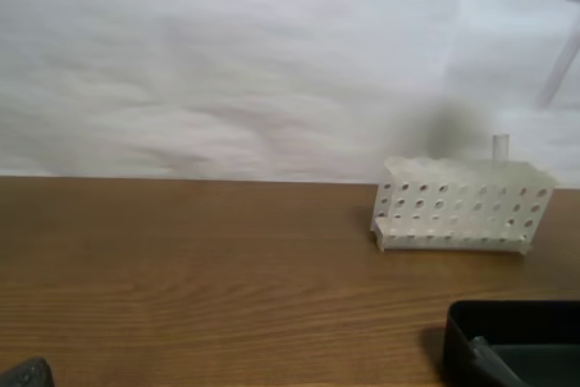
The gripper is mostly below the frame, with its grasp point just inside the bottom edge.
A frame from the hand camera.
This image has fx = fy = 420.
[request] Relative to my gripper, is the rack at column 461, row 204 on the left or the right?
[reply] right
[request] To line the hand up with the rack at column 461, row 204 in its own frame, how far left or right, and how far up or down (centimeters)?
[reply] right 20.9cm and down 10.4cm
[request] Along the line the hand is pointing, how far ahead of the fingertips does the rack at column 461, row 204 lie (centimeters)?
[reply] 36.7cm
